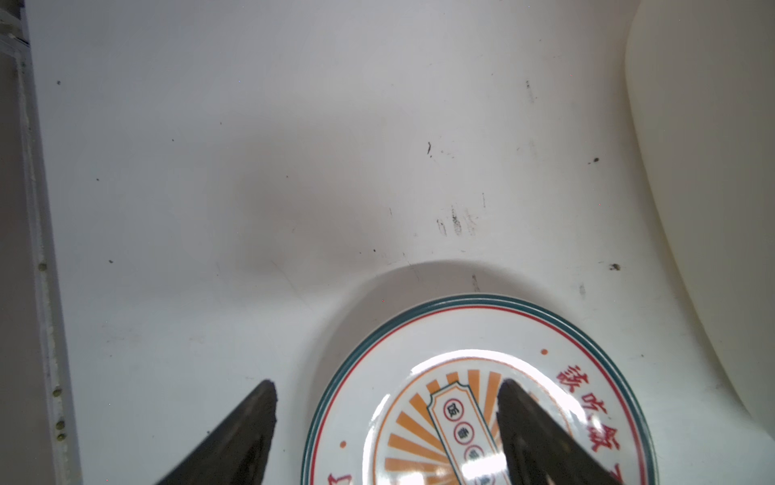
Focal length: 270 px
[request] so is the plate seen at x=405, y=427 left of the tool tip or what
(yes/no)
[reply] No.
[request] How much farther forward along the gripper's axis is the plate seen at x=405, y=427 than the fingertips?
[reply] Approx. 2.9 cm.
